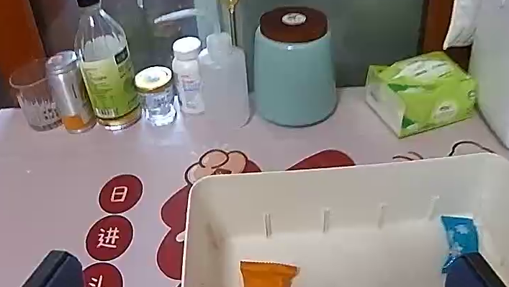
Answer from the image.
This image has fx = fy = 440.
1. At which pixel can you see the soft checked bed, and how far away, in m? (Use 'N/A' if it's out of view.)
N/A
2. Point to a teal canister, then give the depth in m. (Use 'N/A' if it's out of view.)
[295, 65], 0.539 m
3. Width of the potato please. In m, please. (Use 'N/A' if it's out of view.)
N/A
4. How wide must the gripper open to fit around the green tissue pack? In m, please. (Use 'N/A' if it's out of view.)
~0.100 m
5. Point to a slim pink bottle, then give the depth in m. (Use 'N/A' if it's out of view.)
N/A
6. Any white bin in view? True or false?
True
